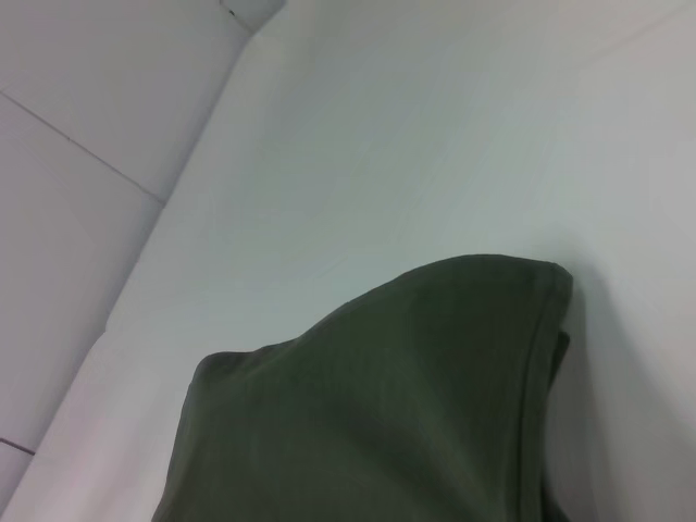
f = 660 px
The range from the camera to the spot at [181, 168] is 40.0 inches.
Seen from the camera, the spot at [194, 231] lies at a depth of 30.4 inches.
The z-distance from the camera to the spot at [662, 287] is 9.4 inches.
Depth-wise, of the spot at [626, 282] and the spot at [45, 72], the nearer is the spot at [626, 282].
Seen from the camera, the spot at [547, 210] lies at a depth of 12.2 inches.
The distance from the spot at [393, 94] to the spot at [662, 287] is 13.5 inches.
